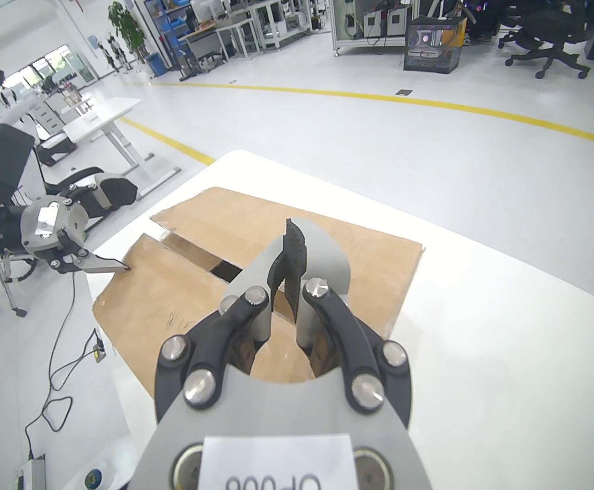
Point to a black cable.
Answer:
[62,325]

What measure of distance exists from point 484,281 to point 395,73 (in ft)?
9.054

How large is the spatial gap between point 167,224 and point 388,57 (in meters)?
3.406

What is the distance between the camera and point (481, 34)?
7.149 ft

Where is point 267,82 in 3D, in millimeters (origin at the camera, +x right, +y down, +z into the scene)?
(-260, -2147, 2984)

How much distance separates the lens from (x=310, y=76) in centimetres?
272.7

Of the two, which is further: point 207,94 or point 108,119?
point 207,94

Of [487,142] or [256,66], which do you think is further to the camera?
[256,66]

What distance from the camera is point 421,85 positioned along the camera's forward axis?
1.942 metres

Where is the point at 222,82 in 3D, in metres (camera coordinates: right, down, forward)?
(-1.031, -2.518, 3.506)

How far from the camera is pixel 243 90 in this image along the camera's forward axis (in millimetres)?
3006

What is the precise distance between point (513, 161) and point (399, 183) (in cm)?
68.9

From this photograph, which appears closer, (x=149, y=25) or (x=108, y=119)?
(x=108, y=119)

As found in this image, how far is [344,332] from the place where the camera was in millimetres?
71

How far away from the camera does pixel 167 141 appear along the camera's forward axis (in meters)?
2.591

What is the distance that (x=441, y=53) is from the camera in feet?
6.377

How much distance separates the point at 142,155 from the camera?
2524mm

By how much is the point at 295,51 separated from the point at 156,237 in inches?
173.29
